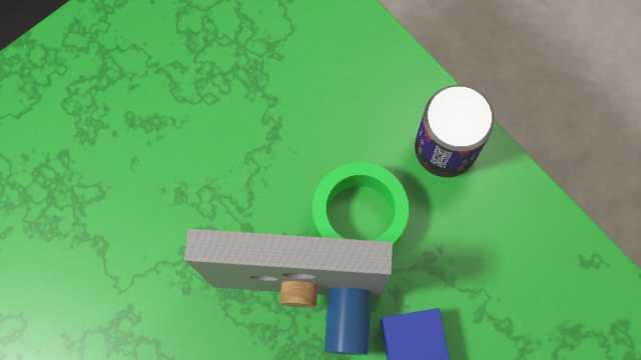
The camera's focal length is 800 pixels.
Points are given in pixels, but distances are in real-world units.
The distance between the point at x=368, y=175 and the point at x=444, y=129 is 104 mm.
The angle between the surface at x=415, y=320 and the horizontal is 0°.
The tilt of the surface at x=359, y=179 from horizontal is 89°.
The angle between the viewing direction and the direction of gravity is 15°.
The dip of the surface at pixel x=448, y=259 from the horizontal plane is 0°.
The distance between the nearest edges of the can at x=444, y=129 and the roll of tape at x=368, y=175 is 43 mm.
